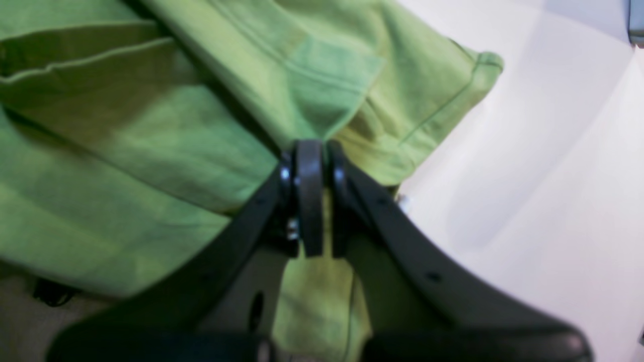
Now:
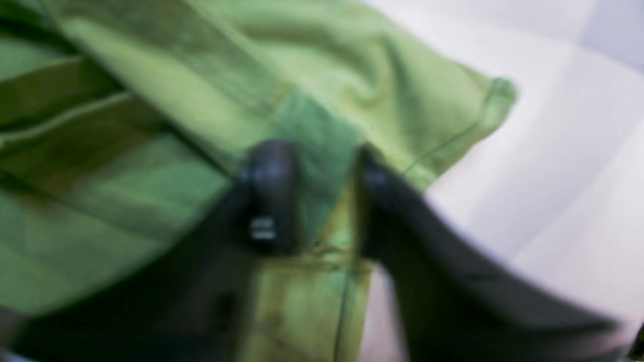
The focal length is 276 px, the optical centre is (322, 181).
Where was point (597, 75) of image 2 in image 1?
[577, 36]
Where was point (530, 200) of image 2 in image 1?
[530, 160]
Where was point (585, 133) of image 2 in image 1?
[575, 93]
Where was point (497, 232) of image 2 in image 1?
[502, 193]
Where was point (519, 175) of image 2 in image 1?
[516, 134]
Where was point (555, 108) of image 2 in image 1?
[541, 68]
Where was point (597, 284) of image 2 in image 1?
[611, 252]
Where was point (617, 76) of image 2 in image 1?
[596, 38]
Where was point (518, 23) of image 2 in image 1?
out of view
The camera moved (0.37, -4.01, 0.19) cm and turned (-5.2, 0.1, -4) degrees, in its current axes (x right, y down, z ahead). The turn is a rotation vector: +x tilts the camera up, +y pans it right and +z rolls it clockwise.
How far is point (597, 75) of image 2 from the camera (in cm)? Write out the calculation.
Match in image 1: (577, 36)
Lens distortion: small
With the camera's turn undone = (577, 36) rotated by (5.2, -0.1, 4) degrees = (600, 22)
Shift in y = 22 - 75 = -53 px
Pixels from centre = 22 - 181 = -159 px
Depth = (focal length * move down - pixels from centre * move ahead) / shift = (276 * (-4.01) - (-159) * 0.19) / (-53) = (-1106.76 - (-30.21)) / (-53) = -1076.55 / (-53) = 20.3 cm
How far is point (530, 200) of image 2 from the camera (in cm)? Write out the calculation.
Match in image 1: (530, 160)
Lens distortion: small
With the camera's turn undone = (530, 160) rotated by (5.2, -0.1, 4) degrees = (533, 149)
Shift in y = 149 - 200 = -51 px
Pixels from centre = 149 - 181 = -32 px
Depth = (focal length * move down - pixels from centre * move ahead) / shift = (276 * (-4.01) - (-32) * 0.19) / (-51) = (-1106.76 - (-6.08)) / (-51) = -1100.68 / (-51) = 21.6 cm
